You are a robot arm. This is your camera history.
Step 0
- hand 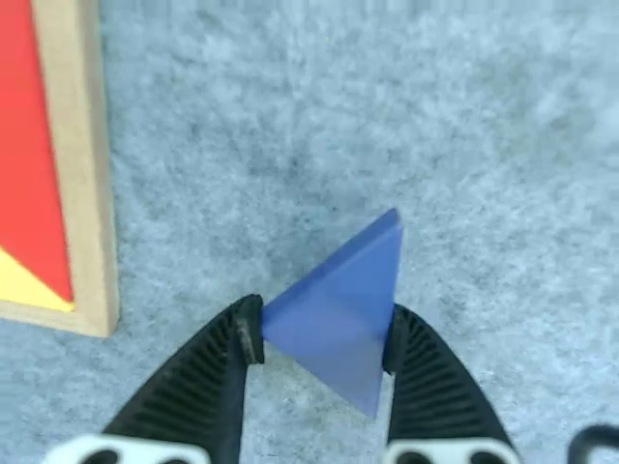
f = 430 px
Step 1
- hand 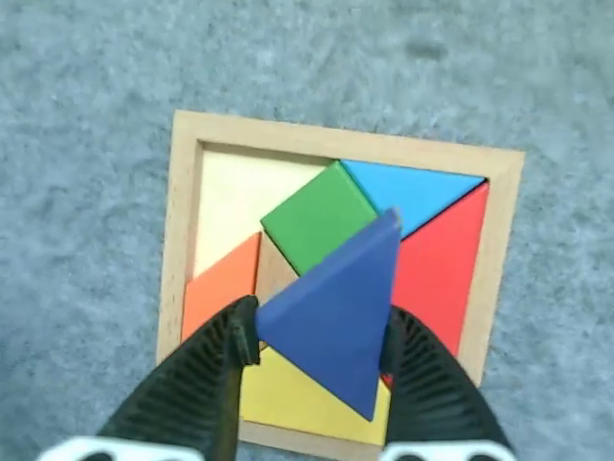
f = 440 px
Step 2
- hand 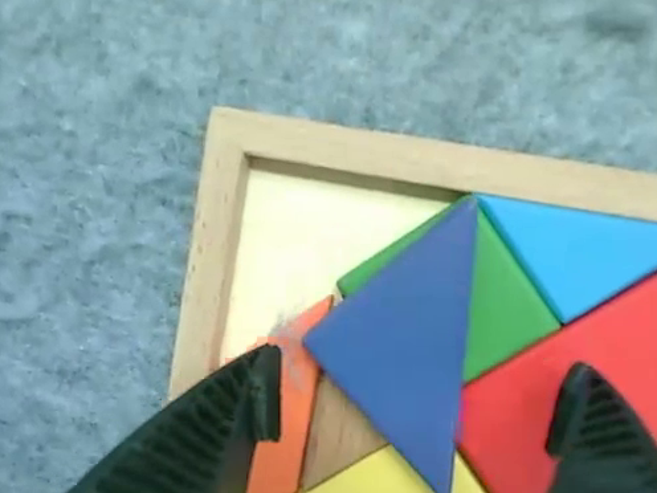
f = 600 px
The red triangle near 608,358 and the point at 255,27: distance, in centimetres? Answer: 10.7 cm.
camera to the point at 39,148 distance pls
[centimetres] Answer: 15.1 cm.
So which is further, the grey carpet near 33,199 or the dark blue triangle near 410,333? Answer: The grey carpet.
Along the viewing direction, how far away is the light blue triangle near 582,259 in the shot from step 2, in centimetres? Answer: 12.5 cm.
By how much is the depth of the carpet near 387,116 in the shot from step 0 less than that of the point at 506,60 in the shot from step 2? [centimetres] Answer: 2.5 cm.
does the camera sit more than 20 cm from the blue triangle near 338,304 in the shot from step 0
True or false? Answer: False.
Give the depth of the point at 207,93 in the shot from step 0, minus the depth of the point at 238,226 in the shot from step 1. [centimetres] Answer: -5.9 cm.
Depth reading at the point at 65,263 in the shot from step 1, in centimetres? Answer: 18.1 cm.
